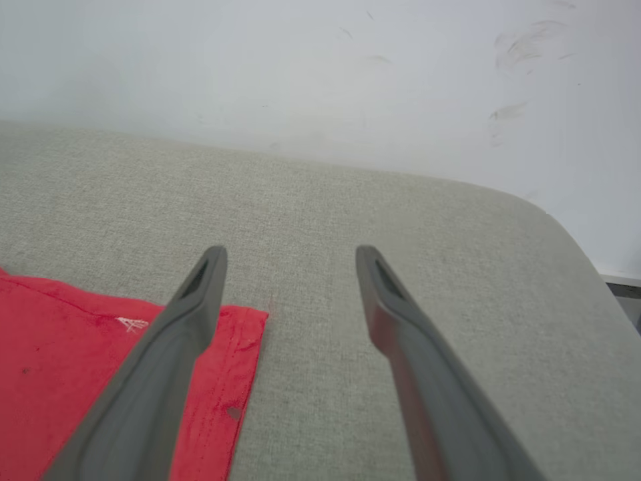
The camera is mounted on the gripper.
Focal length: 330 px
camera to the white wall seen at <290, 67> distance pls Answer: ~46.7 centimetres
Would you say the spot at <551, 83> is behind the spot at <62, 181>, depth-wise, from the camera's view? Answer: yes
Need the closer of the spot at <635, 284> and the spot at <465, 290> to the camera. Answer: the spot at <465, 290>
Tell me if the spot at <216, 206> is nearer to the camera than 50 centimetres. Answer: yes
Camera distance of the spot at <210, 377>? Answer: ~17.1 centimetres
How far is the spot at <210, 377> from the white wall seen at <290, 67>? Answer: ~43.8 centimetres
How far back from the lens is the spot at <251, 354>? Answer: ~18.3 centimetres
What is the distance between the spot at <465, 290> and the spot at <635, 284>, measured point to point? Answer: ~72.6 centimetres
